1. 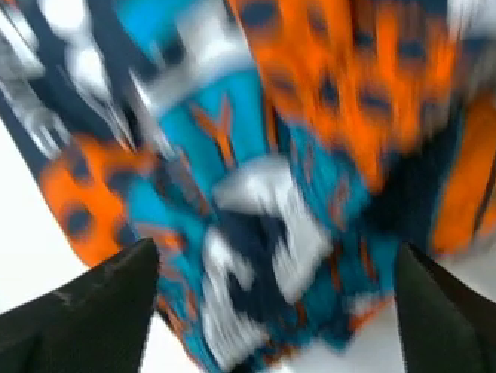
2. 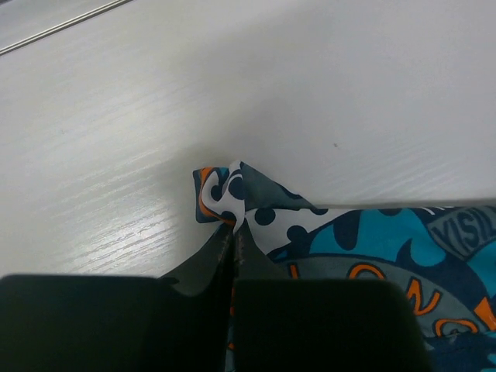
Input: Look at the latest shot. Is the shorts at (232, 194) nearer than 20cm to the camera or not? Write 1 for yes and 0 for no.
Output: 1
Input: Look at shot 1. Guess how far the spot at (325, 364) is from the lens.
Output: About 23.0cm
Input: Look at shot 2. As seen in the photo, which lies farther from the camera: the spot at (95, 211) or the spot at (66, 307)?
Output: The spot at (95, 211)
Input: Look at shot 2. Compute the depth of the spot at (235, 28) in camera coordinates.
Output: About 15.9cm
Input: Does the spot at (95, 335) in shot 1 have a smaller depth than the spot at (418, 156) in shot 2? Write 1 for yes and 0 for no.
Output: 1
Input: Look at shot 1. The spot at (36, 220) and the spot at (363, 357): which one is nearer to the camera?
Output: The spot at (363, 357)
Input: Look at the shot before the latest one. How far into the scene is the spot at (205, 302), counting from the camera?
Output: About 18.4cm
